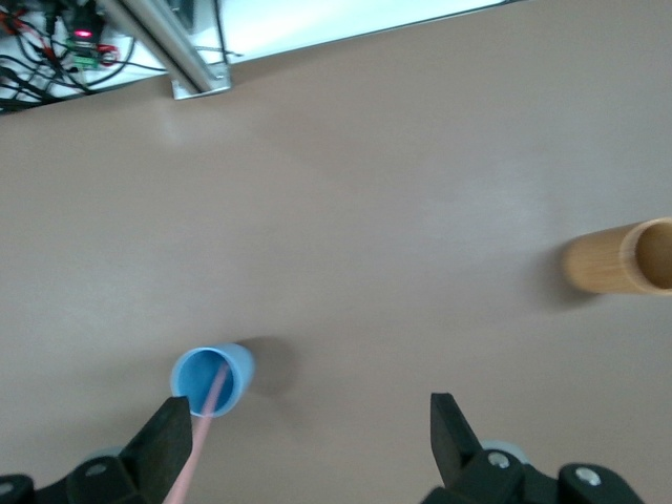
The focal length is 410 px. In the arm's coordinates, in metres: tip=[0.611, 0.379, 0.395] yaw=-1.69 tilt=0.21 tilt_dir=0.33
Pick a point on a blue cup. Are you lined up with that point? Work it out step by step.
Blue cup: at (194, 370)
Spot straight below the gripper: (355, 319)
Gap right in the image ≈ -0.197 m
Gap up in the image ≈ -0.057 m
Image right, in the arm's axes = (cos(yaw), sin(yaw)) = (cos(-1.69), sin(-1.69)) = (-0.119, -0.993)
Image up, in the arm's axes = (-sin(yaw), cos(yaw)) = (0.993, -0.119)
Move = gap right * image right + gap up * image up = -0.197 * (-0.119, -0.993) + (-0.057) * (0.993, -0.119) = (-0.033, 0.202) m
New position = tip + move = (0.611, 0.379) + (-0.033, 0.202) = (0.578, 0.581) m
Length of the move = sqrt((-0.033)^2 + 0.202^2) = 0.205 m
Lined up (within 0.02 m)? 0.205 >= 0.02, so no
